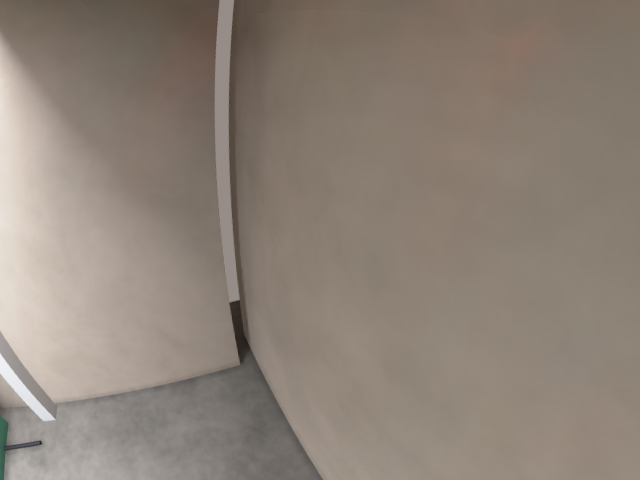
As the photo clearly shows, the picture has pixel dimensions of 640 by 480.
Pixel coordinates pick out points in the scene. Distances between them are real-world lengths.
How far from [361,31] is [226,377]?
1.651 metres

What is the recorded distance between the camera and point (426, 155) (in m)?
0.323

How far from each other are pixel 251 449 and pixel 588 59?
157.6cm

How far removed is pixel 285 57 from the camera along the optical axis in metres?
0.594

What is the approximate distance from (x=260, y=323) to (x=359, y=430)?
2.495 feet

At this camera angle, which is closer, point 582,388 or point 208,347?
point 582,388

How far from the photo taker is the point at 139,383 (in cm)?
124.9

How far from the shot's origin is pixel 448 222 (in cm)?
31.4

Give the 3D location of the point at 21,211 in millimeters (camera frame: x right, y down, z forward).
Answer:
(-1092, -104, 666)

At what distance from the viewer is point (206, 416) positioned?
1.218 m

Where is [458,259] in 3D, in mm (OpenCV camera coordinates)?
(159, 22, 310)

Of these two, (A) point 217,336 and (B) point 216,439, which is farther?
(A) point 217,336

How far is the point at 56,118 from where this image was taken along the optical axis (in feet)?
2.069

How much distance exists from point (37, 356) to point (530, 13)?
1896 millimetres

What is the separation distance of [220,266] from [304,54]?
94.5 centimetres

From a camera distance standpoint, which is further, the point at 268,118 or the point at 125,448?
the point at 125,448

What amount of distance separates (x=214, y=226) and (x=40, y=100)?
85.0 cm

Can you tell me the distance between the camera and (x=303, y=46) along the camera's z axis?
515 mm

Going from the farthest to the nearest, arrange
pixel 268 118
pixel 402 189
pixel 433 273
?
pixel 268 118 → pixel 402 189 → pixel 433 273

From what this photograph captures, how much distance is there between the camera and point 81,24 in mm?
530

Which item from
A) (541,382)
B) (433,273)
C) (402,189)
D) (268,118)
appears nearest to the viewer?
(541,382)

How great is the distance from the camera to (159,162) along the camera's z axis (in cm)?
90.3

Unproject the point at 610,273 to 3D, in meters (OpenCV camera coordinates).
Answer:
(0.241, 0.028, 0.156)
